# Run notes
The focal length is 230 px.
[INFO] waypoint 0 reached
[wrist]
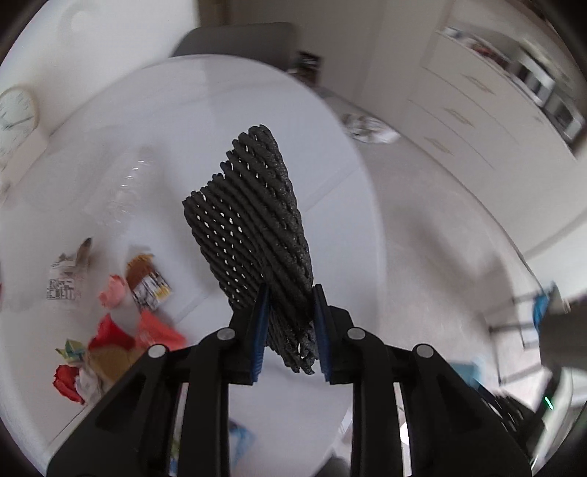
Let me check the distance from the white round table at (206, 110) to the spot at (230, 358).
380 millimetres
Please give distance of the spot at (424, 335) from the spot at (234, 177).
1154 millimetres
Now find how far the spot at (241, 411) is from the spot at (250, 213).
174 millimetres
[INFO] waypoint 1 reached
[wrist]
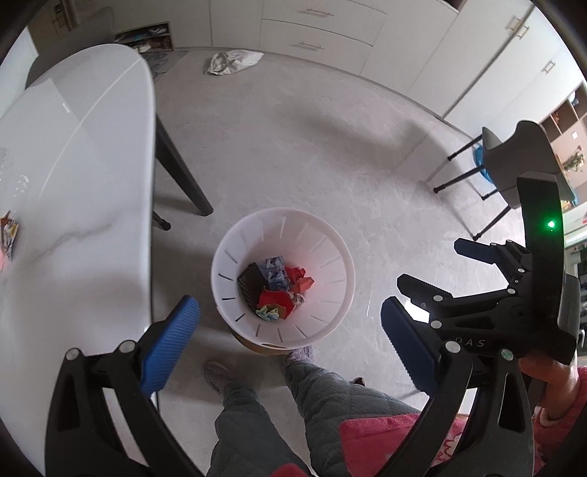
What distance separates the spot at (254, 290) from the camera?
556 millimetres
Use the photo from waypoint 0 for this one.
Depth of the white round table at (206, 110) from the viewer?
318 millimetres
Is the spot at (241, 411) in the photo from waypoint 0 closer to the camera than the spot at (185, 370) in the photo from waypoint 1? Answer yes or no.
Yes
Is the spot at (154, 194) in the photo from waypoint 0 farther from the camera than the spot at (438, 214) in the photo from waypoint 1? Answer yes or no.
No
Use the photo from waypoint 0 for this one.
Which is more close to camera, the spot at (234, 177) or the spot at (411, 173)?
The spot at (234, 177)
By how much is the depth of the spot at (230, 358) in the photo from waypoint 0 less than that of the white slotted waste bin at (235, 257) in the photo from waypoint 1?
409 millimetres
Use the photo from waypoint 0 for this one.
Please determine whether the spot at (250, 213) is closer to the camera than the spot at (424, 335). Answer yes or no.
Yes
